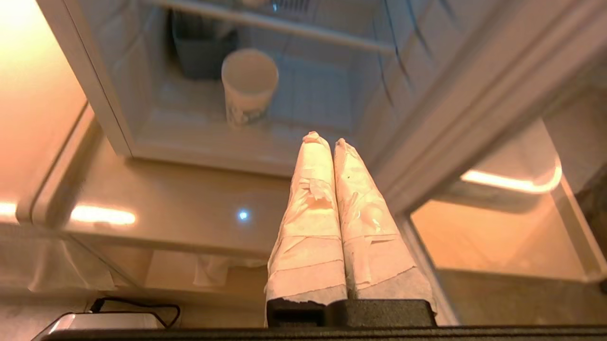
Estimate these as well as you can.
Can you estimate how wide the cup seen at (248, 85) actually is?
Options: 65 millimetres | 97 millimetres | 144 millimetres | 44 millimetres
65 millimetres
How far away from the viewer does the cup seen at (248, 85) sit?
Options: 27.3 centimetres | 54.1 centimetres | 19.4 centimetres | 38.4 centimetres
38.4 centimetres
